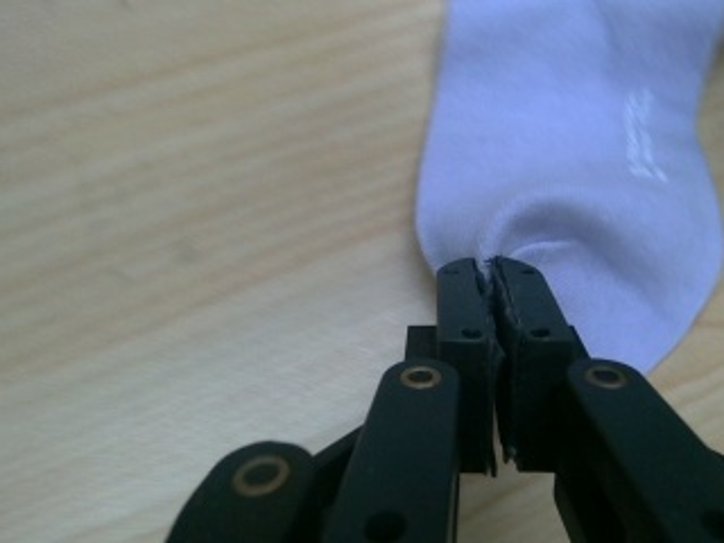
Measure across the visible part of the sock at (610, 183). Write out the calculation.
Actual size ≈ 8.3 cm
Opposite edges: (422, 177), (712, 187)
Size in pixels = sqrt((712 - 422)^2 + (187 - 177)^2) = 290 px
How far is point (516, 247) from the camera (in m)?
0.112
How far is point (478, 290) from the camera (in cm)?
9.3
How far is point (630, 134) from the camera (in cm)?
13.8
